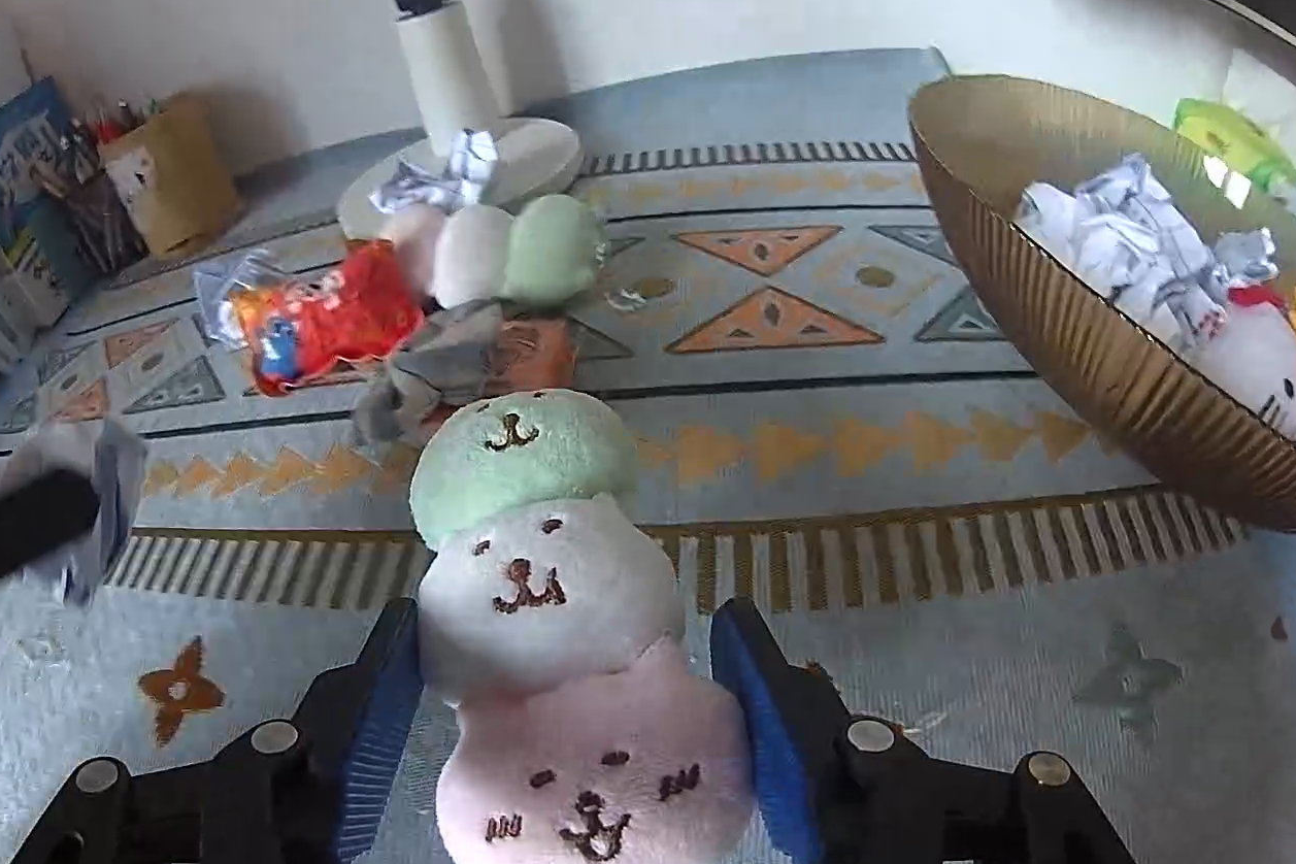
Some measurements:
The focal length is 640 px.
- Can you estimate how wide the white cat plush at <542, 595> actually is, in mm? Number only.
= 47
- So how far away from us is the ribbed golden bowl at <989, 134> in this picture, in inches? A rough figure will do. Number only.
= 9
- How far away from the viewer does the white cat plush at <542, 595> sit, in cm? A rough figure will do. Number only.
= 11
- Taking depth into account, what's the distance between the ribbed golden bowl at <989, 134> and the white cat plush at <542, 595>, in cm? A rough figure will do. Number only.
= 29
